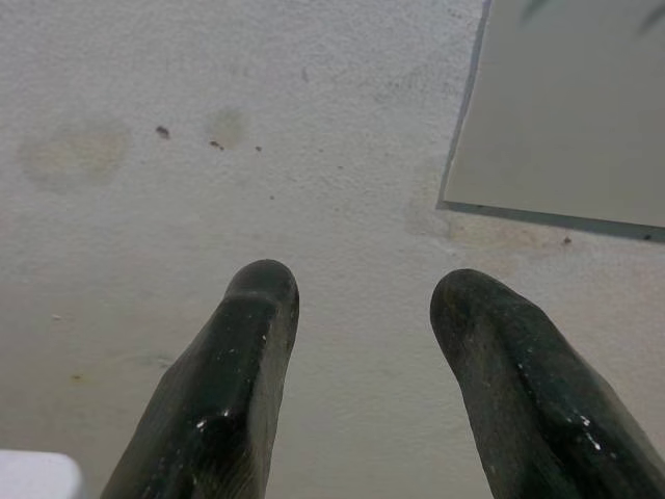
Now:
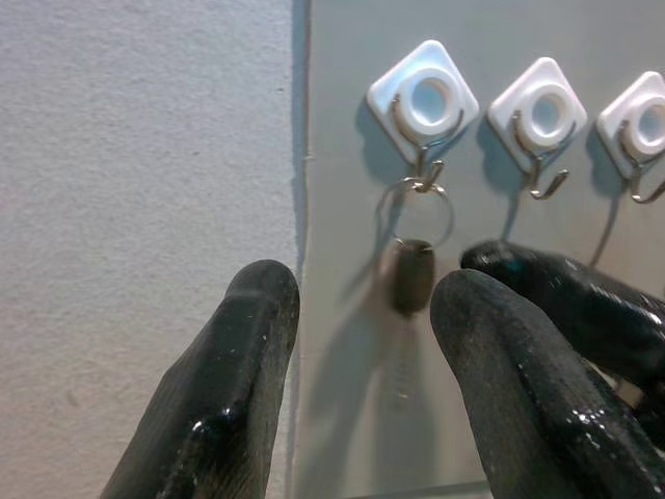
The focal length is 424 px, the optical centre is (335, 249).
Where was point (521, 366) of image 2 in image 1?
on the gripper
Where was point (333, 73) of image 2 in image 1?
out of view
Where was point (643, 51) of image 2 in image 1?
out of view
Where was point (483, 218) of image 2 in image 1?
out of view
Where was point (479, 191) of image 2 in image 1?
out of view
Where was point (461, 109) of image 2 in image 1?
out of view
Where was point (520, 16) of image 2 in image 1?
out of view
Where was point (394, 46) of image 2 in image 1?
out of view
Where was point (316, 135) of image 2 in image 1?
out of view
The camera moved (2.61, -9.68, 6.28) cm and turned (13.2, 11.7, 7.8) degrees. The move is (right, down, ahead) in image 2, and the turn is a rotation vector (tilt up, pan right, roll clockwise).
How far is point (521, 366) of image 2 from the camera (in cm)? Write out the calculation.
Match in image 1: it moves with the camera, so can't triangulate
Estimated depth ≈ 6.4 cm
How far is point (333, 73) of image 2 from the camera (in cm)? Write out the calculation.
Match in image 1: out of view, so can't triangulate
Estimated depth ≈ 17.8 cm
